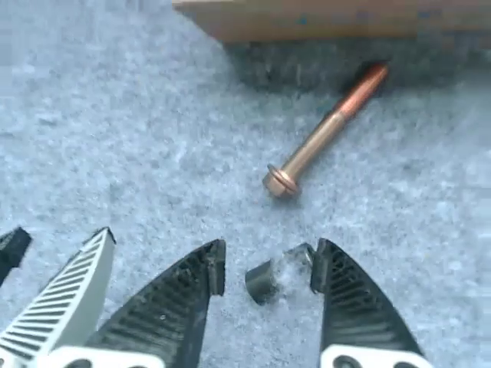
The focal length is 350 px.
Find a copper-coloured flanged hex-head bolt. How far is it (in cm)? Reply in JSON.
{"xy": [280, 180], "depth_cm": 15.3}
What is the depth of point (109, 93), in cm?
19.5
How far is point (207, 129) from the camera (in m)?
0.178
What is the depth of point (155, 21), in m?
0.185
